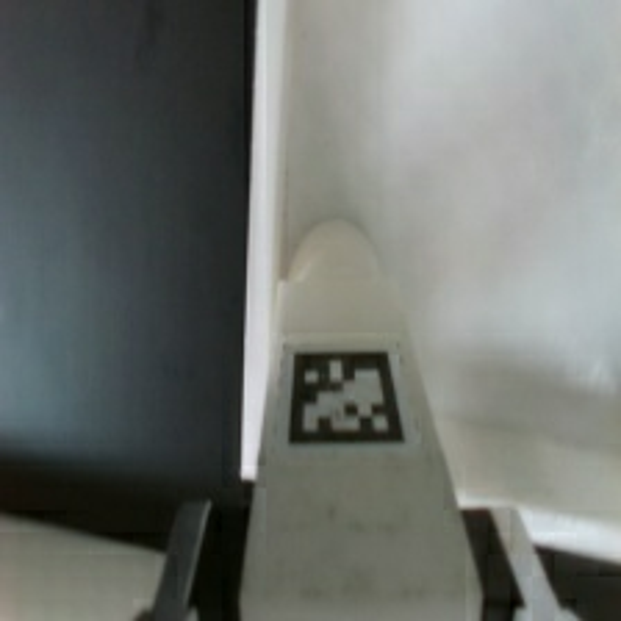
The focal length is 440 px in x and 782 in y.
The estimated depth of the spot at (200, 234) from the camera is 146 mm.
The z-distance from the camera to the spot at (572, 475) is 146 mm.
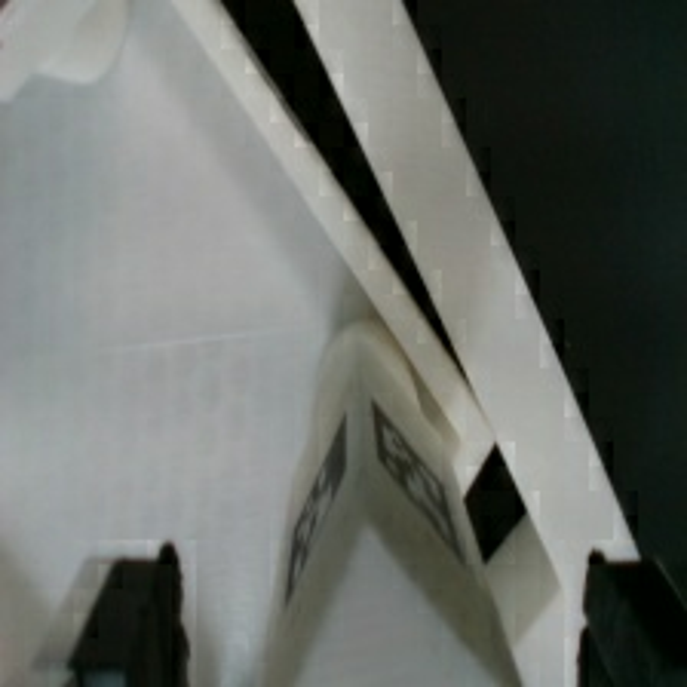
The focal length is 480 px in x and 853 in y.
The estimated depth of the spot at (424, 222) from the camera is 127 mm.
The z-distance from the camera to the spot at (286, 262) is 156 mm.
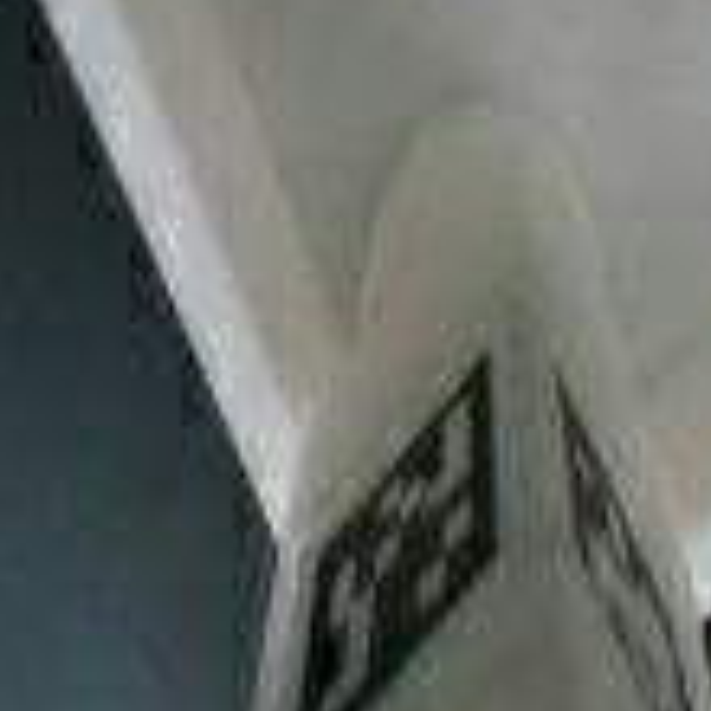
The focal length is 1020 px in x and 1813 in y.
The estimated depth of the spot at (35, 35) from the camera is 144 mm.
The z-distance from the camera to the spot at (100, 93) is 114 mm.
